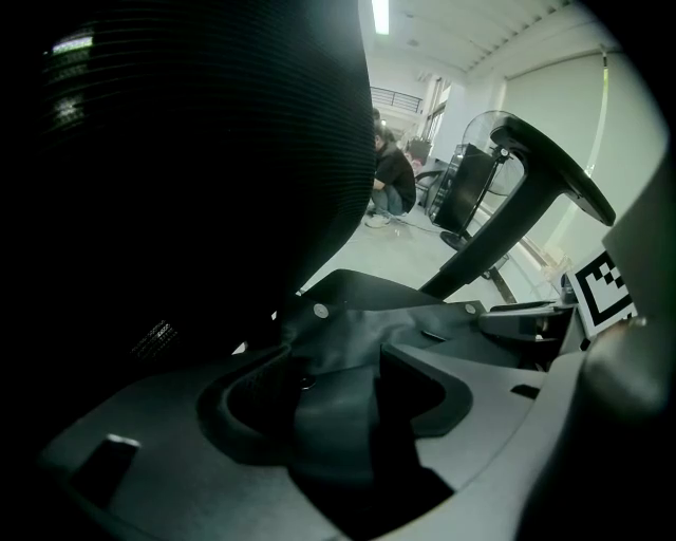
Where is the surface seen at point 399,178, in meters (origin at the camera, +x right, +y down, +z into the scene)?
(0.520, -0.740, 1.164)

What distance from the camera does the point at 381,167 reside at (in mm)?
1093

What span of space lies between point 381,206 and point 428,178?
60.92 inches

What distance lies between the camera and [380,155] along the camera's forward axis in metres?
1.095

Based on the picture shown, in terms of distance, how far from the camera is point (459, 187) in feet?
4.791

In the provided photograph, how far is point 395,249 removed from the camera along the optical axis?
1243mm

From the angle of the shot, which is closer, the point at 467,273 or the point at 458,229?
the point at 467,273

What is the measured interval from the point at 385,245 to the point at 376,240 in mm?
84

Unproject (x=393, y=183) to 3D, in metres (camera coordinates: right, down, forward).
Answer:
(0.472, -0.702, 1.193)

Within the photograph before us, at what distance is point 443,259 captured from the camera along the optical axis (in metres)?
1.279

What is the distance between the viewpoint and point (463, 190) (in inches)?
57.22

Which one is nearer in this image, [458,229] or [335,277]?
[335,277]

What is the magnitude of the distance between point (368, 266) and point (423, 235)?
0.954 m

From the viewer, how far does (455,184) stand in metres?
1.473

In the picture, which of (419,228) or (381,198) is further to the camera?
(419,228)

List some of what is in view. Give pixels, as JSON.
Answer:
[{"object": "fabric", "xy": [359, 328]}]

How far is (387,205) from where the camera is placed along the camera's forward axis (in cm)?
136.3

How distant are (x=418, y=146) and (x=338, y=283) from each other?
4291mm
